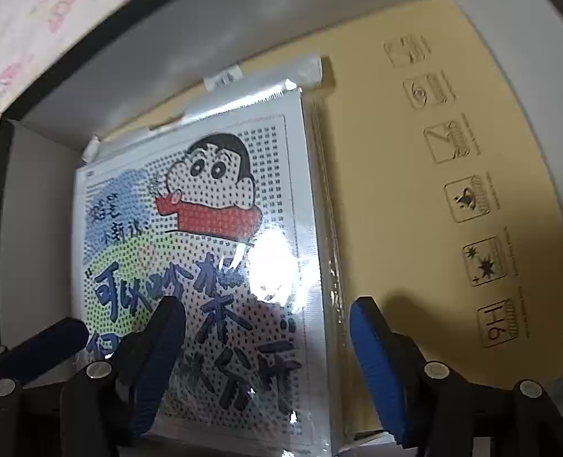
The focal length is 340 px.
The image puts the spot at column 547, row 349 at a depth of 11.3 centimetres.
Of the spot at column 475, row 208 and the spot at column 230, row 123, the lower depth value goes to the spot at column 475, row 208.
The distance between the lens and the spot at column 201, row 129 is 17.6 centimetres.
